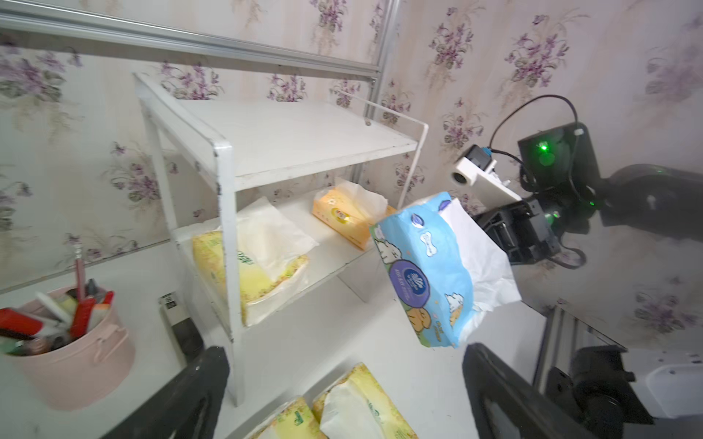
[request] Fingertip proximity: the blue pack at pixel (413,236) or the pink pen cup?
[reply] the blue pack
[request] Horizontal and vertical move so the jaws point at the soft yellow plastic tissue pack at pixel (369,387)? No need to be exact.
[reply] right 3cm, then down 28cm
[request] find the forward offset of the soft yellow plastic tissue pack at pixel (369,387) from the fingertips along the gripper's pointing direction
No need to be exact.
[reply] 15cm
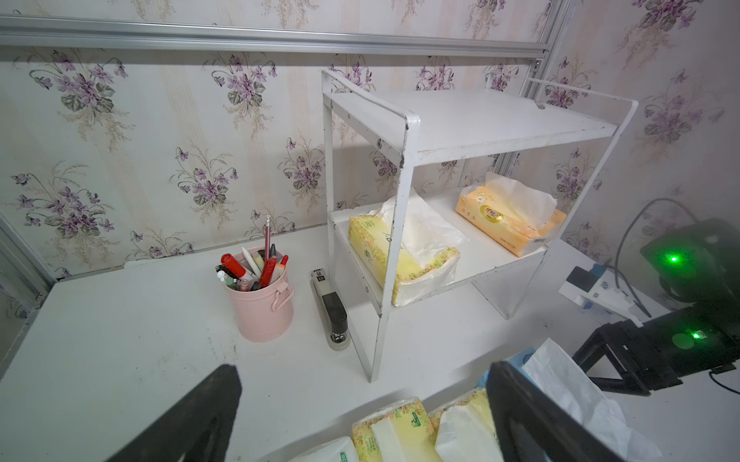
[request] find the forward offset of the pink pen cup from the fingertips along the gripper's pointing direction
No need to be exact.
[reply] 23cm
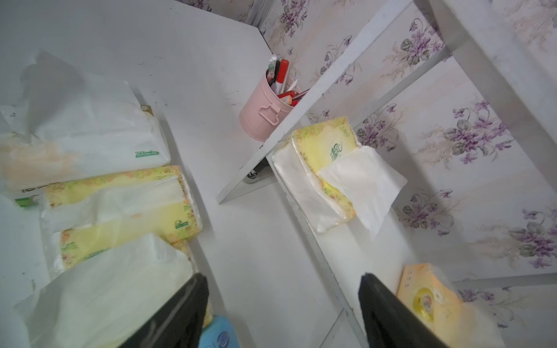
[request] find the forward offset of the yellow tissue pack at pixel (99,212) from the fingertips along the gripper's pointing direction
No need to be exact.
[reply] 10cm
